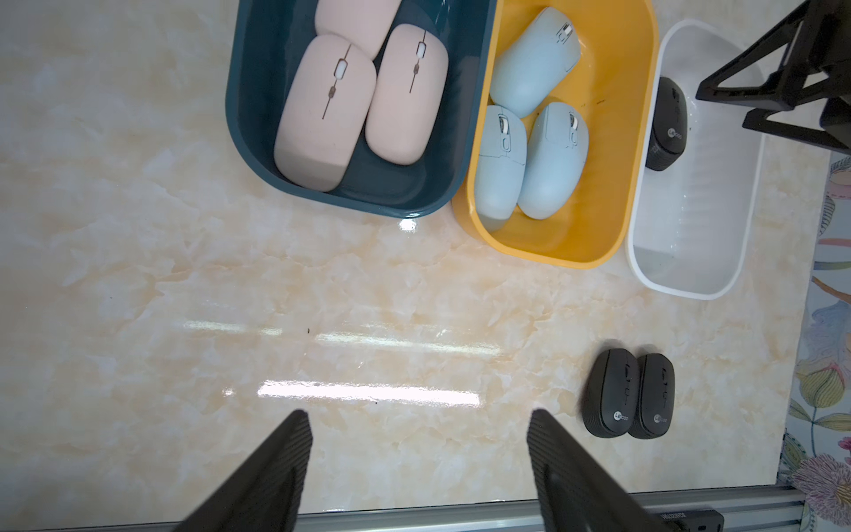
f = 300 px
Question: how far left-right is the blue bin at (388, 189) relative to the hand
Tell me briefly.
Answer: Maybe 3.1 cm to the left.

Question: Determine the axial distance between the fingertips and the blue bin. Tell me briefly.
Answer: Around 20.9 cm forward.

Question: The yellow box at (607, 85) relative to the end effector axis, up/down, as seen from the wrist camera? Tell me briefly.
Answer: Go 10.0 cm up.

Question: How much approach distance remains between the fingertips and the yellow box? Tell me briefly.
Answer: Roughly 29.0 cm ahead of the tips.

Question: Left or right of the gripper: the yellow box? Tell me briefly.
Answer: Hmm, right.

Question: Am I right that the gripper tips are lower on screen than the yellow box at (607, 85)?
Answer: Yes.

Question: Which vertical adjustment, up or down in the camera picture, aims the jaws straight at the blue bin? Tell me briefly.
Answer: Up, in the image.

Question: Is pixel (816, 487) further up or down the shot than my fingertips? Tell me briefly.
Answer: In the shot, pixel (816, 487) appears further down.

